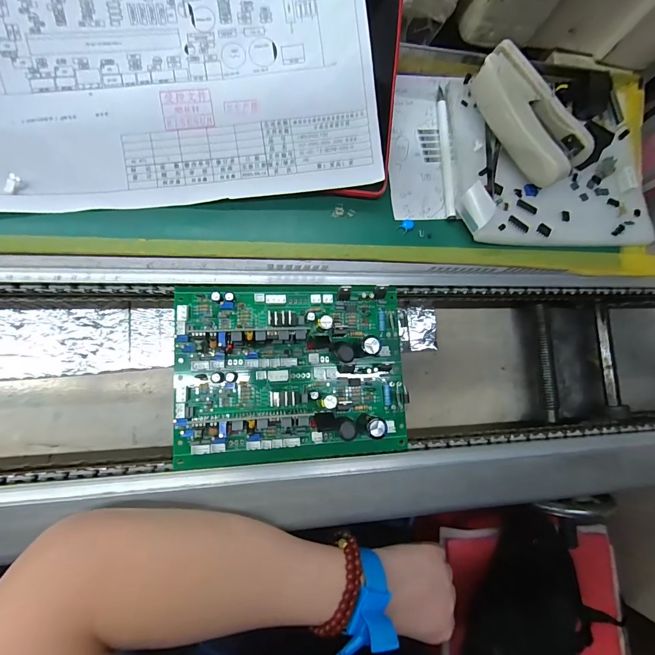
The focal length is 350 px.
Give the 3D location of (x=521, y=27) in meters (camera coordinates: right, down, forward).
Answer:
(0.206, -0.317, 0.374)

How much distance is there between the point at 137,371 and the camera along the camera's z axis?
35.4 centimetres

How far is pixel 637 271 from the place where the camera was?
0.333m

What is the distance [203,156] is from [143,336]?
18.5cm

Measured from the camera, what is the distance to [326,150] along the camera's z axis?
0.279 metres

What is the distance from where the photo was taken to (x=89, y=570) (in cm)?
18.3

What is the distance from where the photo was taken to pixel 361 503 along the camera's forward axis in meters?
0.264

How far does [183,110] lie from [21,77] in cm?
11.3

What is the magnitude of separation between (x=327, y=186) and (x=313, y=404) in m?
0.174

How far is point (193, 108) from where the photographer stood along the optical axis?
27.0cm

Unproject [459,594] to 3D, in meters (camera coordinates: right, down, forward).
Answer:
(0.203, 0.410, 0.544)

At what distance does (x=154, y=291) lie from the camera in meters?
0.274

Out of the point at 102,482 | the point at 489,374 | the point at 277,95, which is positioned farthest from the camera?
the point at 489,374

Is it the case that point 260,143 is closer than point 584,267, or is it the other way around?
point 260,143

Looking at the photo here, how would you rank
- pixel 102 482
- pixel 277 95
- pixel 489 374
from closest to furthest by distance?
1. pixel 102 482
2. pixel 277 95
3. pixel 489 374

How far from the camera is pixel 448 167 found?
1.029 ft

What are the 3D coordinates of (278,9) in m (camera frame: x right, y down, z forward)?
(-0.037, -0.241, 0.267)

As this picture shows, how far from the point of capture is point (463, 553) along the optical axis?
56.1 cm

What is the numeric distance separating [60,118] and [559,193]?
1.362 ft

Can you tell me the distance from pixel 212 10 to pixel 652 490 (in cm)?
85.9

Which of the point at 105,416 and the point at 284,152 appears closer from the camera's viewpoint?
the point at 284,152

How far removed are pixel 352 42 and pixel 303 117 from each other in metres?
0.065

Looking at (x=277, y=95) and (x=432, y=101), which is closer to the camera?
(x=277, y=95)
